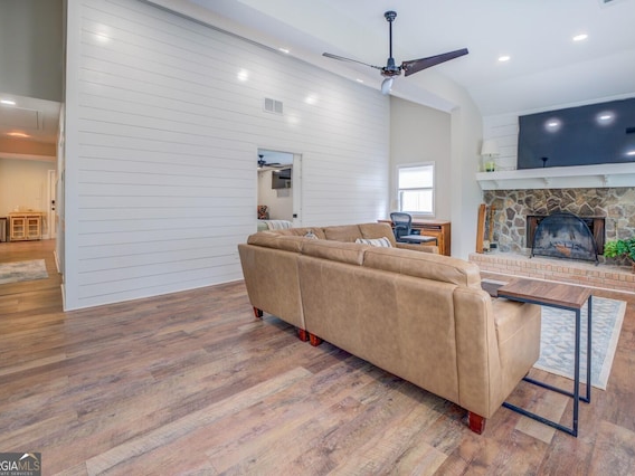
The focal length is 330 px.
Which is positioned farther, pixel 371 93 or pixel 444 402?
pixel 371 93

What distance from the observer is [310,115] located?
5953mm

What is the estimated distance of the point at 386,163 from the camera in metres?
7.55

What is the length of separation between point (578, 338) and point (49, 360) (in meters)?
3.52

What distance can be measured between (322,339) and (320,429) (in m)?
1.01

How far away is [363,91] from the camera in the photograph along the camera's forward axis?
22.8 ft

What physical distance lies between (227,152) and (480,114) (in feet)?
15.2

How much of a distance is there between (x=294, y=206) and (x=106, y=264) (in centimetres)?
304

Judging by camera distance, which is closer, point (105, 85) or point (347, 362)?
point (347, 362)

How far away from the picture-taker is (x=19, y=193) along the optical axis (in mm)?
9826

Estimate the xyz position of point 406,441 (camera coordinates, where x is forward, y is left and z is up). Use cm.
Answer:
(167, -45, -104)

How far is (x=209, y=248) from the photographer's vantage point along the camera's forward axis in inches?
193

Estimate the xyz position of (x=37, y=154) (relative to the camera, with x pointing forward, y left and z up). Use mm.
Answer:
(7462, 6096, 1817)

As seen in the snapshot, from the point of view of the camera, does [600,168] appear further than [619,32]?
Yes

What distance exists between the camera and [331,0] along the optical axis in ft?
10.9

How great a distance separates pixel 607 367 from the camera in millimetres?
2365

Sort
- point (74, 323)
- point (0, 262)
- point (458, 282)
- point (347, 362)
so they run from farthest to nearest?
point (0, 262) > point (74, 323) > point (347, 362) > point (458, 282)

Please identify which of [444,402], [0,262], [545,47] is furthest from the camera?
[0,262]

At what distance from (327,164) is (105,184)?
143 inches

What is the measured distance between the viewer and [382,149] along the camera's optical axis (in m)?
7.44

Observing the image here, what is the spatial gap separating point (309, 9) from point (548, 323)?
3.90 m

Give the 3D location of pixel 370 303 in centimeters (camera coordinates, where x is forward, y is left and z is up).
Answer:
(210, -34, -42)

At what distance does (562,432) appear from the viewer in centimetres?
169
